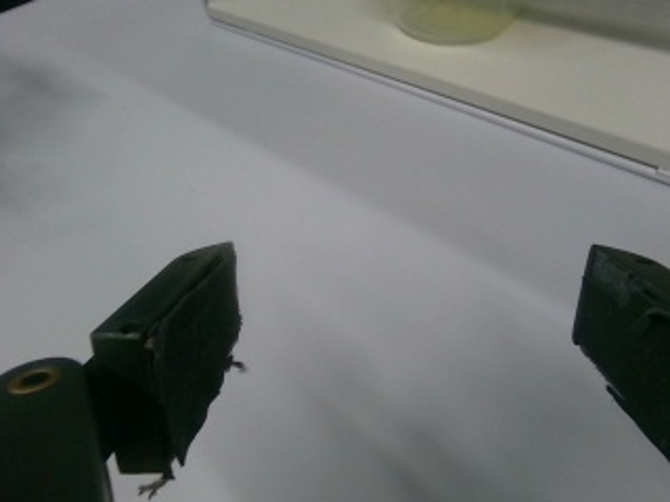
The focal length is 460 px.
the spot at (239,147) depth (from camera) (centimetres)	25.5
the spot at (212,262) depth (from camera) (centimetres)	8.6
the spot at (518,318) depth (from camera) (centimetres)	16.2
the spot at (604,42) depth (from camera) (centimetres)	23.8
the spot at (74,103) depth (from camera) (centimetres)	31.9
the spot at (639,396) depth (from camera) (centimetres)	7.5
